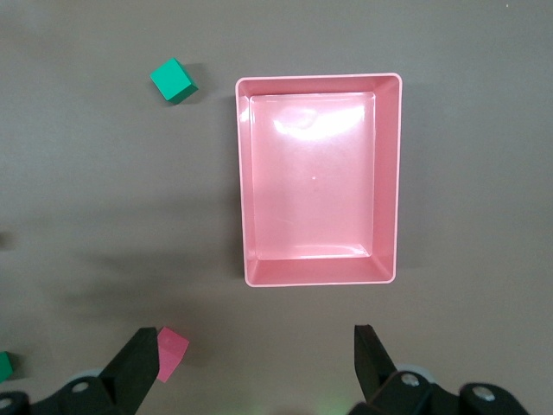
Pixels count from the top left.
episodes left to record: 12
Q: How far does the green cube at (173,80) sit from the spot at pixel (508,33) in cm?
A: 56.2 centimetres
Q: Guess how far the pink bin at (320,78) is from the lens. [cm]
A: 49.2 centimetres
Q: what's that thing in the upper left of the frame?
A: It's a small teal-green cube.
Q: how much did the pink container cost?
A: Can't tell from the photo.
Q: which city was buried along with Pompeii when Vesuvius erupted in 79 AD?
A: Herculaneum was buried in the same eruption.
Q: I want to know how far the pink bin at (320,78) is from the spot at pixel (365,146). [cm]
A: 16.2 centimetres
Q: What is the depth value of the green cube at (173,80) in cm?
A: 52.9 centimetres
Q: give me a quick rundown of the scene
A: An empty pink rectangular bin sits on a plain grey surface, seen from above. There are teal-green blocks to its left, one of them cut off by the left edge, and a pink block near the lower left. Two black gripper fingers reach in from the bottom.
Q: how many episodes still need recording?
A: 12 episodes.
